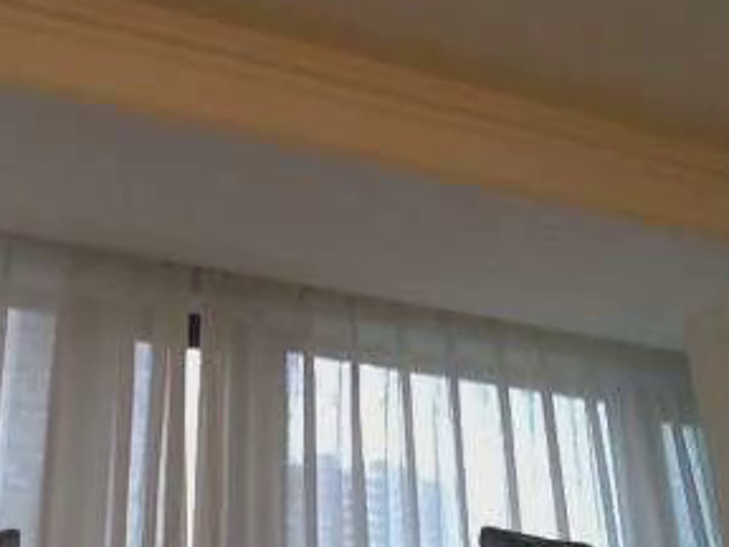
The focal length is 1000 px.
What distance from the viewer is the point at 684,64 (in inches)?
91.55

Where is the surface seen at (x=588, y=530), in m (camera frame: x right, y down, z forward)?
(0.661, 0.774, 3.103)

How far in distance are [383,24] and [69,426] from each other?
1.31m

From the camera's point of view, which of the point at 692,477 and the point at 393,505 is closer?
the point at 393,505

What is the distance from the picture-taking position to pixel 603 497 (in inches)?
129.99

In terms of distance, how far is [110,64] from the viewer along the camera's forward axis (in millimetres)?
2003

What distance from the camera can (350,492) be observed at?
290.9 centimetres

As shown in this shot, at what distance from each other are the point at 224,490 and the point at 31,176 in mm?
1047

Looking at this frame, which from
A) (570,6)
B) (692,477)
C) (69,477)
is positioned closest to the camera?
(570,6)

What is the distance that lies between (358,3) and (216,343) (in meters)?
1.20

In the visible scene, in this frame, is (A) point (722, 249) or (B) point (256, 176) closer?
(B) point (256, 176)

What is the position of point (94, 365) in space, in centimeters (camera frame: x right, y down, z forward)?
(-74.4, 25.4, 267.8)

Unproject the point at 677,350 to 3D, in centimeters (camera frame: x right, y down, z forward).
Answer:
(105.7, 27.0, 363.3)

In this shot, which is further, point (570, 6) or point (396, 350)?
point (396, 350)

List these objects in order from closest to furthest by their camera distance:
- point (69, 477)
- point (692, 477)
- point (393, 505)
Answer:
1. point (69, 477)
2. point (393, 505)
3. point (692, 477)

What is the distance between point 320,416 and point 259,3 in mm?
1332

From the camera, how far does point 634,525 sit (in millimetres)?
3313

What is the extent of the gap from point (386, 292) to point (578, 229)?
23.89 inches

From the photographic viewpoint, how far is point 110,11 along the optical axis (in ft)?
6.62

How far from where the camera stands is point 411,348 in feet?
10.57

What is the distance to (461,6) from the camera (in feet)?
6.96

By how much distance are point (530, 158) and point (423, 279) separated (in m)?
0.54

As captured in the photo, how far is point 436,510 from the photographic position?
3.01 meters
